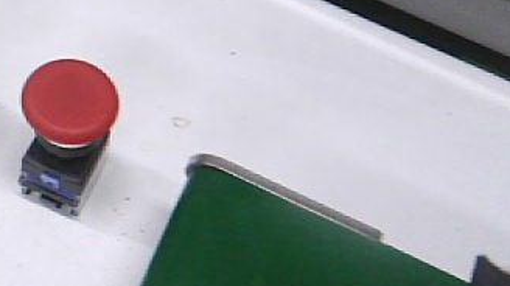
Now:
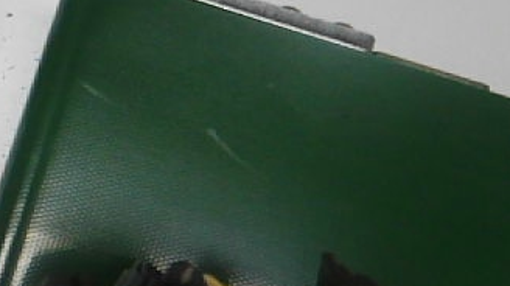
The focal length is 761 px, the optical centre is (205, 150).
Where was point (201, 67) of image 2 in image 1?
[271, 235]
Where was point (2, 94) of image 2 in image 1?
[115, 250]
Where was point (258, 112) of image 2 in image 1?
[305, 268]
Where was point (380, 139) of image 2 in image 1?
out of view
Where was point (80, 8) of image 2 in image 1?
[200, 189]
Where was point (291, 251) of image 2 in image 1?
out of view
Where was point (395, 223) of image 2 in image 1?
out of view
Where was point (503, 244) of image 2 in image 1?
out of view
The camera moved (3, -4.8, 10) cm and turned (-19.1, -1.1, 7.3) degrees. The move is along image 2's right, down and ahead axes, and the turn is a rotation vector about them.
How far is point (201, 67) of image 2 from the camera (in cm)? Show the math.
Same point in image 1: (271, 235)
Lens distortion: small
Corrected for the turn = (271, 235) rotated by (19.1, 1.1, -7.3) degrees = (281, -32)
Parallax in y = -32 - 67 = -99 px
Pixels from centre = -32 - 150 = -182 px
Depth = (focal length · move down - pixels from centre · move ahead) / parallax = (761 · (-4.8) - (-182) · 10) / (-99) = (-3652.8 - (-1820)) / (-99) = -1832.8 / (-99) = 18.5 cm
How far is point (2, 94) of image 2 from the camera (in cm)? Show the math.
Same point in image 1: (115, 250)
Lens distortion: small
Corrected for the turn = (115, 250) rotated by (19.1, 1.1, -7.3) degrees = (126, 4)
Parallax in x = 126 - 2 = 124 px
Pixels from centre = 126 - 205 = -79 px
Depth = (focal length · move right - pixels from centre · move ahead) / parallax = (761 · 3 - (-79) · 10) / 124 = (2283 - (-790)) / 124 = 3073 / 124 = 24.8 cm
